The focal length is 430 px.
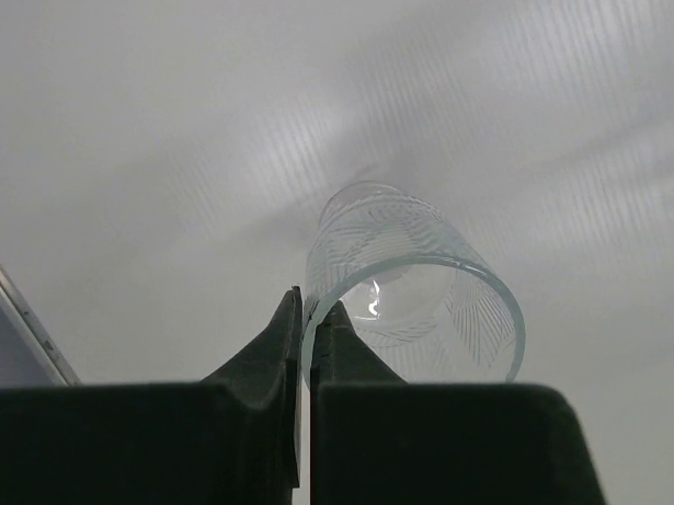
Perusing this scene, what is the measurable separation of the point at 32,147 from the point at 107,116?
5.5 centimetres

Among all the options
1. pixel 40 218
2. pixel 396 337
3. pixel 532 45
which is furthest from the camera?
pixel 40 218

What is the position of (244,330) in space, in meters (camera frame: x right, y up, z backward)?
(-0.064, -0.054, -0.298)

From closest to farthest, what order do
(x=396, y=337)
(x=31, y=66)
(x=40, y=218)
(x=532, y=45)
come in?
(x=396, y=337) → (x=532, y=45) → (x=31, y=66) → (x=40, y=218)

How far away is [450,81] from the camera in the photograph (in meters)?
0.241

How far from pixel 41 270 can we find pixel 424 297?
0.261 meters

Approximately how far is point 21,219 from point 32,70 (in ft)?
0.313

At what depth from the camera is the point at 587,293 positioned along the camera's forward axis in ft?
0.899

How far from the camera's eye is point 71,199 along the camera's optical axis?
0.277m

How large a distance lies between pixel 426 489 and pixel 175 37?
0.896ft

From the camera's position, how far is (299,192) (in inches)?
10.47

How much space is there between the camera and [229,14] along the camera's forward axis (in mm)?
238

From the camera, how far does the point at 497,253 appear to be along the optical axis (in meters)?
0.270

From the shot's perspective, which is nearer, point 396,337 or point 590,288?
point 396,337

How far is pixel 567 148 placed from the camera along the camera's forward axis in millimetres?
248

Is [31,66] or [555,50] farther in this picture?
[31,66]

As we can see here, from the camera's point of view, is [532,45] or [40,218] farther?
[40,218]

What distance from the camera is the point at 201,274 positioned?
28.8cm

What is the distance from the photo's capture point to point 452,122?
247 millimetres

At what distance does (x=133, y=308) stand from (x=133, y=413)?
0.296 m

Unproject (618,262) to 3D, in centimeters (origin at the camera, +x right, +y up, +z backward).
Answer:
(17.8, -0.6, -26.6)

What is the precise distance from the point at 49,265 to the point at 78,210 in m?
0.048

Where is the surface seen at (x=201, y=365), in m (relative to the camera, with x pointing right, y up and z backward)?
(-0.098, -0.081, -0.310)
